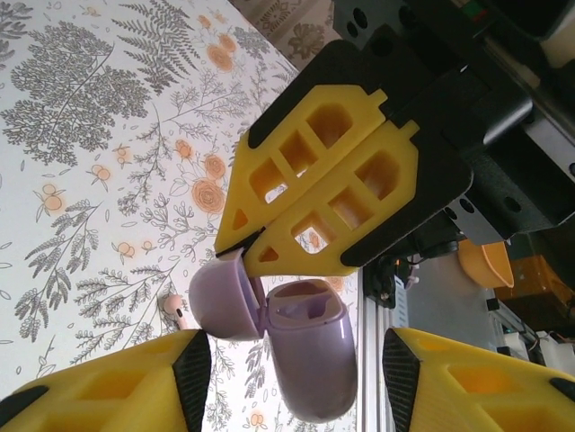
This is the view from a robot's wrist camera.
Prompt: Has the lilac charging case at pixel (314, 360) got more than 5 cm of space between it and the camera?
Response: Yes.

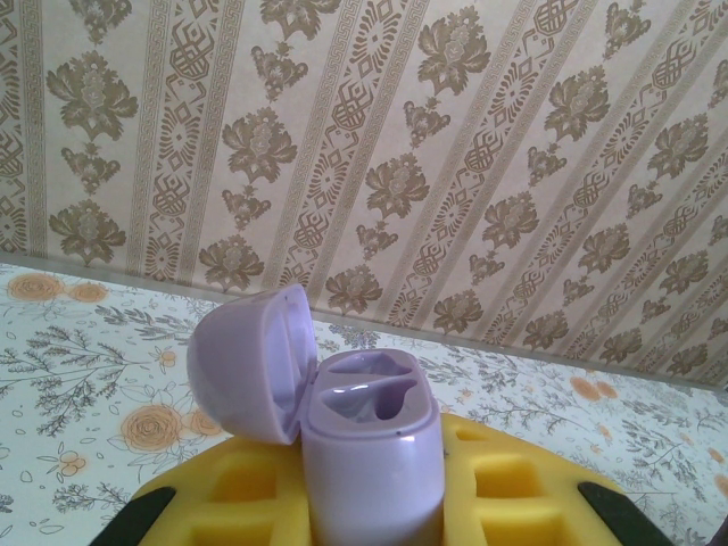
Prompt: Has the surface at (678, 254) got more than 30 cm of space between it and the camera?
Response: Yes.

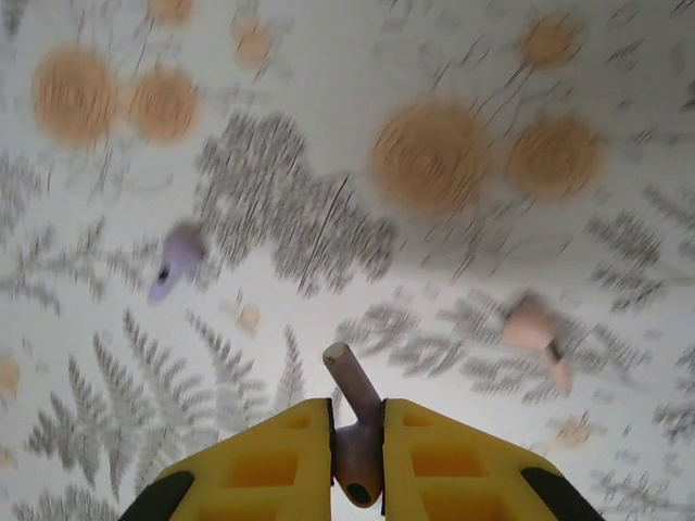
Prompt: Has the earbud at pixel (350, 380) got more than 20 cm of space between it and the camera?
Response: No.

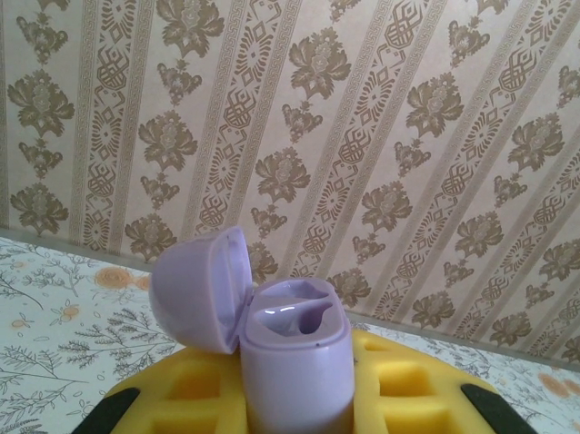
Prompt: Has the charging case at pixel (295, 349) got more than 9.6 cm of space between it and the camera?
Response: No.

